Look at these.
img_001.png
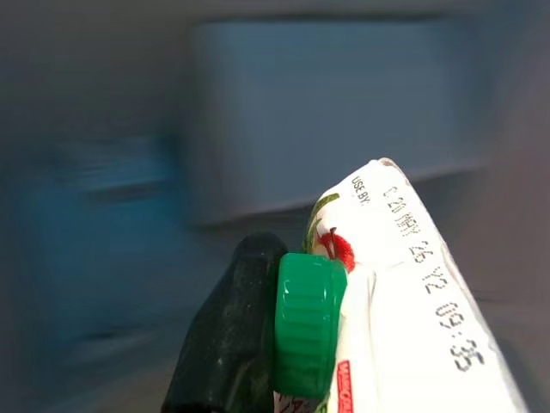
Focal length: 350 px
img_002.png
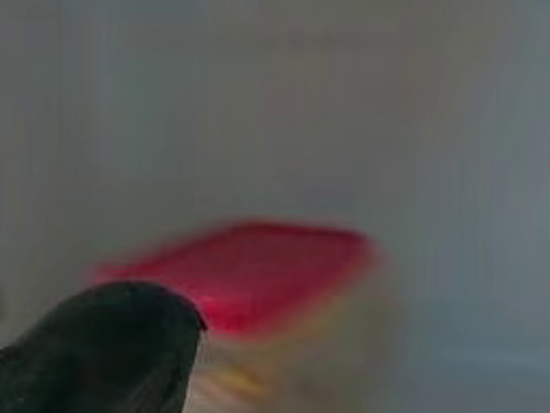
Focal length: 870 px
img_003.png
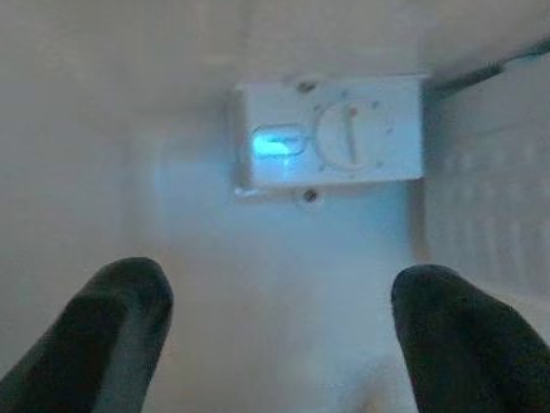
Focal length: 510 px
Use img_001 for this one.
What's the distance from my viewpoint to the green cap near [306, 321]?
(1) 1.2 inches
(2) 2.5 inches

2

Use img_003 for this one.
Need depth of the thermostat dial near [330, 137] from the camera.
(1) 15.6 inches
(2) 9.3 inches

2

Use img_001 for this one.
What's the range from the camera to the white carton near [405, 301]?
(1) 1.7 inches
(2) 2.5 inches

2

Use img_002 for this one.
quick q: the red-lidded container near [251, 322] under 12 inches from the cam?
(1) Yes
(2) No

1

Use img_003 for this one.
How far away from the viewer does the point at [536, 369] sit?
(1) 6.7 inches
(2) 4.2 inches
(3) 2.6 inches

3

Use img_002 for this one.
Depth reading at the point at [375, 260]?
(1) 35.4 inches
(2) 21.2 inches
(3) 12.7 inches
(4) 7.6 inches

3

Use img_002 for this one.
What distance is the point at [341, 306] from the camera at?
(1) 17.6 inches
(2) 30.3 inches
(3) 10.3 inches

3

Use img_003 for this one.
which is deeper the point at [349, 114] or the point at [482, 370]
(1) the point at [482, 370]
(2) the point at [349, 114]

2

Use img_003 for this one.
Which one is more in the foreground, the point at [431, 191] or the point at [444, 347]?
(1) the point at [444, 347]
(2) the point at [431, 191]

1

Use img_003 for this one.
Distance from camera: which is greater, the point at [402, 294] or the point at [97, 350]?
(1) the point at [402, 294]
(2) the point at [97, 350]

1

